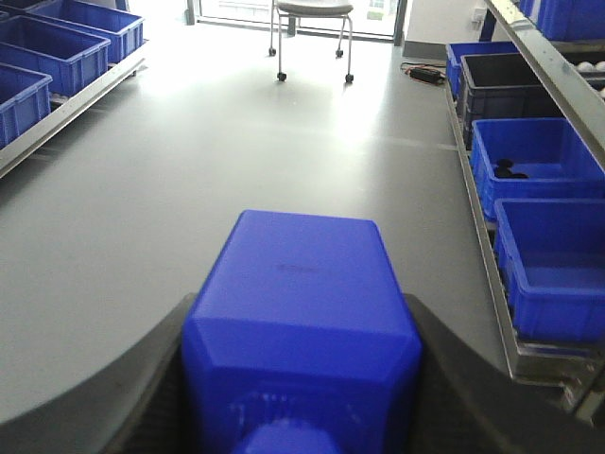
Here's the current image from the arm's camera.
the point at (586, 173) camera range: 147.2cm.
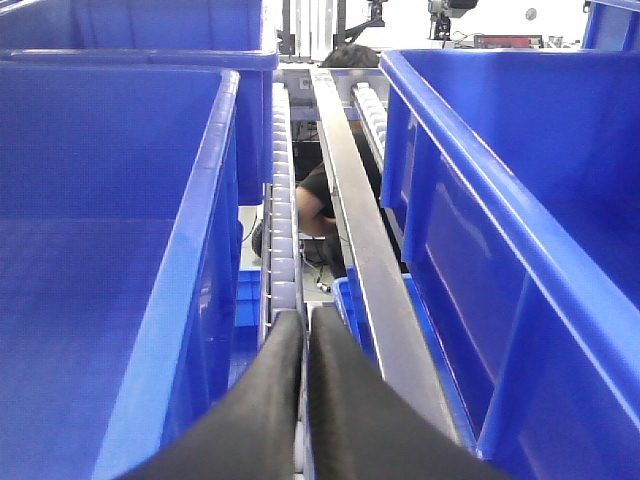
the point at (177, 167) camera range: 47.8cm.
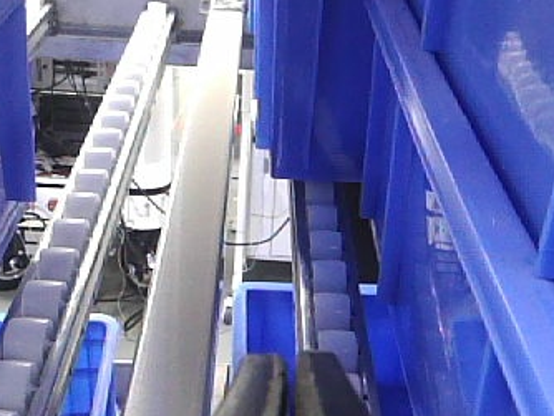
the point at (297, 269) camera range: 56.1cm.
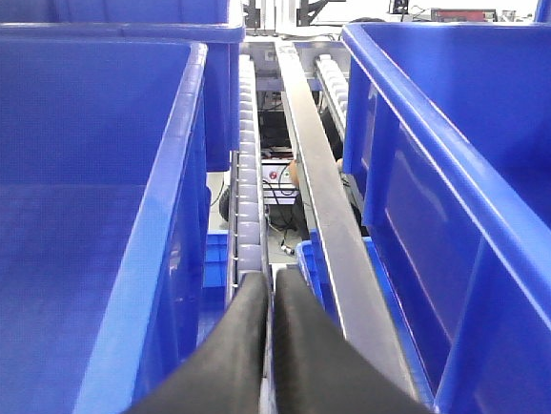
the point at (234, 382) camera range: 7.1cm.
